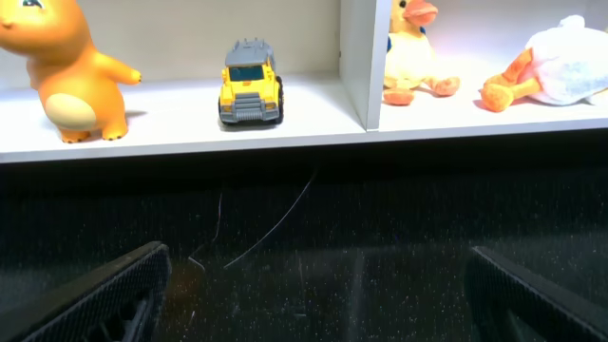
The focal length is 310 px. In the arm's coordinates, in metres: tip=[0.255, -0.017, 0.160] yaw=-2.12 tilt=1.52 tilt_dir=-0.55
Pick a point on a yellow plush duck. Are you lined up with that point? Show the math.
Yellow plush duck: at (409, 57)
Going straight down, the gripper lands: below the image
Gap right in the image ≈ 0.110 m
Gap up in the image ≈ 0.314 m
Image right, in the arm's axes = (cos(yaw), sin(yaw)) = (cos(-2.12), sin(-2.12)) = (-0.522, -0.853)
Image up, in the arm's axes = (-sin(yaw), cos(yaw)) = (0.853, -0.522)
Move = gap right × image right + gap up × image up = 0.110 × (-0.522, -0.853) + 0.314 × (0.853, -0.522) = (0.210, -0.258) m
Target = tip + move = (0.255, -0.017) + (0.210, -0.258) = (0.465, -0.275) m
Distance to move = √(0.210² + (-0.258)²) = 0.333 m
Lined up (within 0.02 m)? 0.333 ≥ 0.02, so no
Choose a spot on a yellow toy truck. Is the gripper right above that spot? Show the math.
Yellow toy truck: at (251, 85)
Going straight down, the gripper lands: below the image
Gap right in the image ≈ -0.056 m
Gap up in the image ≈ 0.220 m
Image right, in the arm's axes = (cos(yaw), sin(yaw)) = (cos(-2.12), sin(-2.12)) = (-0.522, -0.853)
Image up, in the arm's axes = (-sin(yaw), cos(yaw)) = (0.853, -0.522)
Move = gap right × image right + gap up × image up = -0.056 × (-0.522, -0.853) + 0.220 × (0.853, -0.522) = (0.217, -0.067) m
Target = tip + move = (0.255, -0.017) + (0.217, -0.067) = (0.472, -0.084) m
Distance to move = √(0.217² + (-0.067)²) = 0.227 m
Lined up (within 0.02 m)? 0.227 ≥ 0.02, so no
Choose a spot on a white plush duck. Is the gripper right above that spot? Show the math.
White plush duck: at (550, 70)
Going straight down, the gripper lands: below the image
Gap right in the image ≈ 0.234 m
Gap up in the image ≈ 0.258 m
Image right, in the arm's axes = (cos(yaw), sin(yaw)) = (cos(-2.12), sin(-2.12)) = (-0.522, -0.853)
Image up, in the arm's axes = (-sin(yaw), cos(yaw)) = (0.853, -0.522)
Move = gap right × image right + gap up × image up = 0.234 × (-0.522, -0.853) + 0.258 × (0.853, -0.522) = (0.098, -0.334) m
Target = tip + move = (0.255, -0.017) + (0.098, -0.334) = (0.353, -0.351) m
Distance to move = √(0.098² + (-0.334)²) = 0.348 m
Lined up (within 0.02 m)? 0.348 ≥ 0.02, so no
